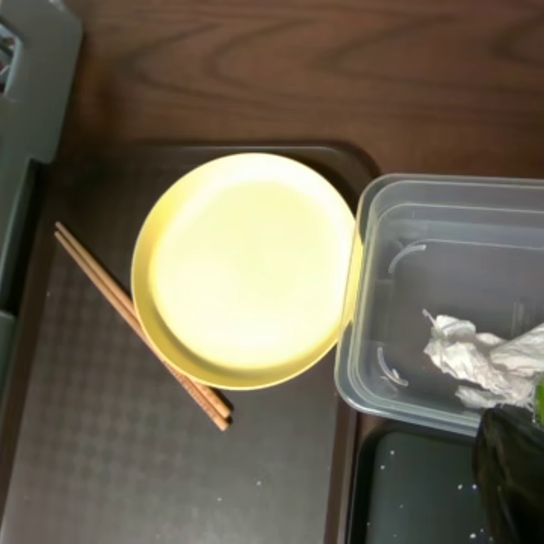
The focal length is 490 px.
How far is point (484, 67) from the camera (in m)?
0.372
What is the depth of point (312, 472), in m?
0.349
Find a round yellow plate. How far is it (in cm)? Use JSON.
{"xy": [241, 259], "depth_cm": 40.0}
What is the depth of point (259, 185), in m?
0.408
